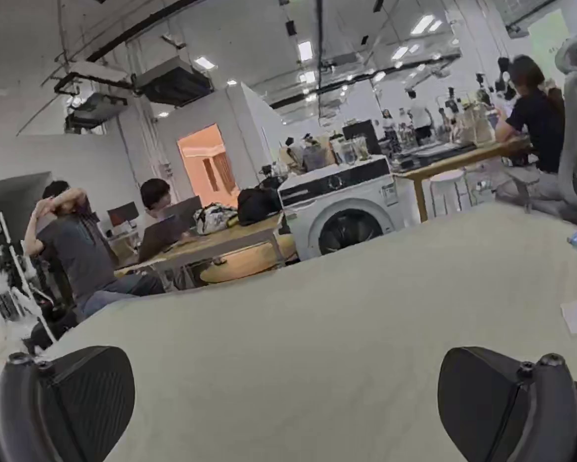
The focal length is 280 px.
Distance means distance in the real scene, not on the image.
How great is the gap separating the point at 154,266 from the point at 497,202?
5.318 feet

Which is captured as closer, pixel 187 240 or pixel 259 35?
pixel 187 240

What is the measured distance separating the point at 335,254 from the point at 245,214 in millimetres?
524

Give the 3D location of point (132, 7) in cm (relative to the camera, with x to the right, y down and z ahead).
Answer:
(-303.0, -428.7, 374.2)

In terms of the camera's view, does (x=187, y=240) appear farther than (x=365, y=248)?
Yes

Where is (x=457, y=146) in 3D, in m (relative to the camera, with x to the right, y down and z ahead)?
(0.927, -0.450, 1.320)

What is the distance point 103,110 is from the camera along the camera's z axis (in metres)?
4.658

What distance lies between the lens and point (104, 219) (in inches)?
187.15

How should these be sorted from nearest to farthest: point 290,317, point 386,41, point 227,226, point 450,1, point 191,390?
point 191,390
point 290,317
point 227,226
point 450,1
point 386,41

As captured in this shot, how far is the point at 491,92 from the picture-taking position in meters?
3.622

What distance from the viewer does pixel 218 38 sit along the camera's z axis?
6.531m

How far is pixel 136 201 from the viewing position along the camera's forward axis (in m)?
5.732

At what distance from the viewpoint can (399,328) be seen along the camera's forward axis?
548 millimetres

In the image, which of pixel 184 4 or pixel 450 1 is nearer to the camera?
pixel 184 4

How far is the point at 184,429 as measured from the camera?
42.2 centimetres

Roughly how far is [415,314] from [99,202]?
5.802 metres

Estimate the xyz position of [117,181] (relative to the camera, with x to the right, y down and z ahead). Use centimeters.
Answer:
(-369.0, -102.3, 530.6)

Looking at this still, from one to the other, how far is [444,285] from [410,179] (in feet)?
2.703

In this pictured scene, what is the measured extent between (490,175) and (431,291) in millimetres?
3558

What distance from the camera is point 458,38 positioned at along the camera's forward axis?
458.5cm

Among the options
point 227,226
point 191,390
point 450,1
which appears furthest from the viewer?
point 450,1

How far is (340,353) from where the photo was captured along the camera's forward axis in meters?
0.542

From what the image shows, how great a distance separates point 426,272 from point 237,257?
4.982 feet
